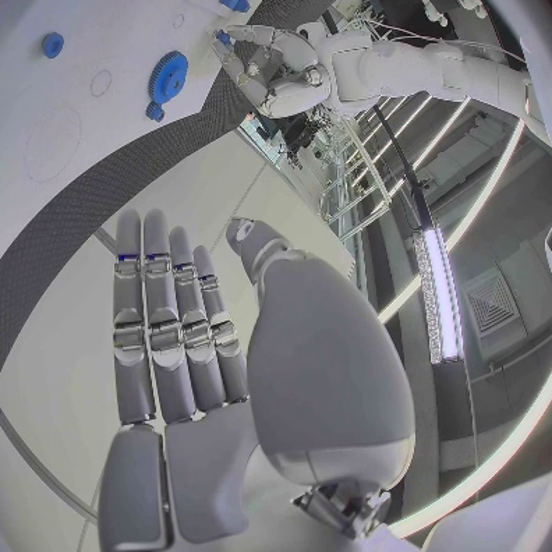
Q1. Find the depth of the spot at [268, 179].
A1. That's 89 centimeters.

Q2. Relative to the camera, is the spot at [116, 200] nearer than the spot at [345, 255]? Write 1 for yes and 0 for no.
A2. 1

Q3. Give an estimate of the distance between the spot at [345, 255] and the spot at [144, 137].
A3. I get 112 centimeters.

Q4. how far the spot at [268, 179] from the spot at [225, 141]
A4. That's roughly 26 centimeters.

